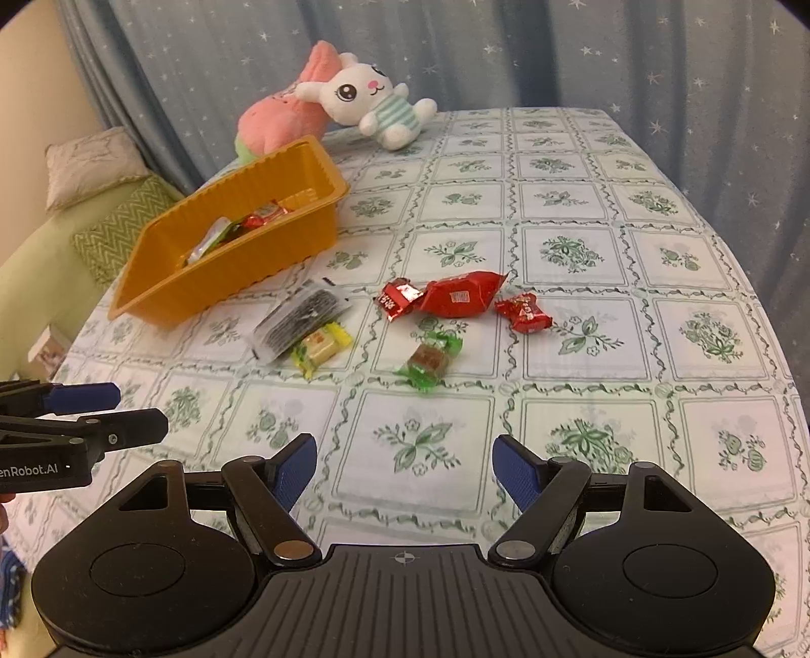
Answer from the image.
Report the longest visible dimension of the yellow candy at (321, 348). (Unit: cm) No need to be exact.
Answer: The true length of the yellow candy at (321, 348), not its pixel size, is 4 cm.
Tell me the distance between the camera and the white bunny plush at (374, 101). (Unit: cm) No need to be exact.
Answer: The range from the camera to the white bunny plush at (374, 101) is 45 cm.
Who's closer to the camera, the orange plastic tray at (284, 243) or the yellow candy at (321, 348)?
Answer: Between the orange plastic tray at (284, 243) and the yellow candy at (321, 348), the one closer to the camera is the yellow candy.
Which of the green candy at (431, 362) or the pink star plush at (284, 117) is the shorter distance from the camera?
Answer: Looking at the green candy at (431, 362) and the pink star plush at (284, 117), the camera sits closer to the green candy.
